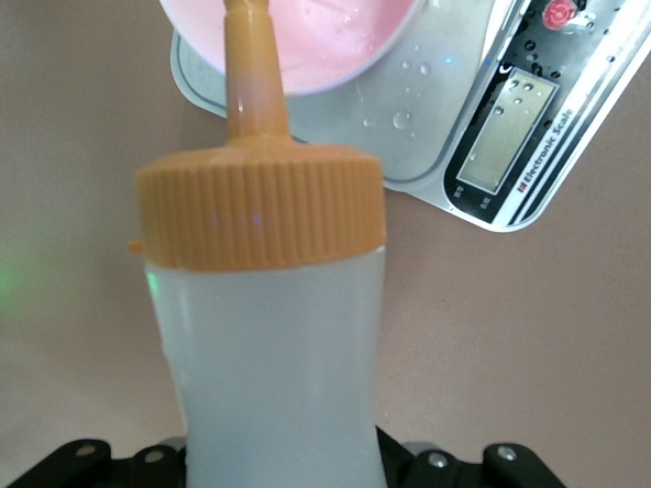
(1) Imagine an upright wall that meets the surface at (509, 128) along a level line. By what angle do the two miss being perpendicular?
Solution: 2 deg
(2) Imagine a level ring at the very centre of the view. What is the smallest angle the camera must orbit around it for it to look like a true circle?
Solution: 29 deg
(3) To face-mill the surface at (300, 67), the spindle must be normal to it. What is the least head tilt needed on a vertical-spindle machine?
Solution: 61 deg
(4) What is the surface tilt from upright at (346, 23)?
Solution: 76 deg
